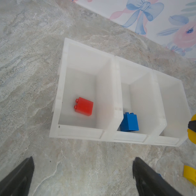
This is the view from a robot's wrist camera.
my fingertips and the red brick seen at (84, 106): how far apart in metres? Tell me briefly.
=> approx 0.170 m
